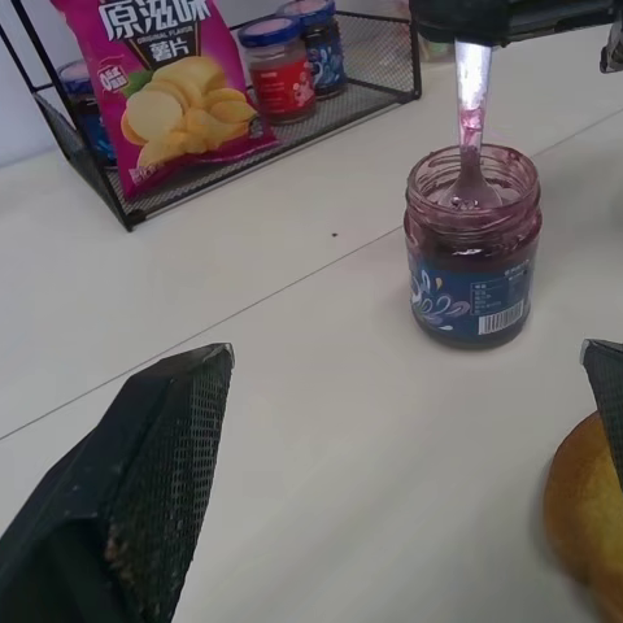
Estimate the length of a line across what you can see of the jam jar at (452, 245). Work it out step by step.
Real size ≈ 5.7 cm
Edges: (406, 245), (536, 245)
Size in the image = 536 - 406 = 130 px
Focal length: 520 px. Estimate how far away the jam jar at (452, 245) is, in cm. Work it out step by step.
Distance from the camera = focal length × real size / size in the image = 520 × 5.7 / 130 = 22.8 cm
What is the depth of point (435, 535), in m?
0.19
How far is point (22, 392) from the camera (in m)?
0.28
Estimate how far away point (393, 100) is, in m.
0.50
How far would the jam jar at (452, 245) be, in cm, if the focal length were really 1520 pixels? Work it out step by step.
Distance from the camera = focal length × real size / size in the image = 1520 × 5.7 / 130 = 66.6 cm
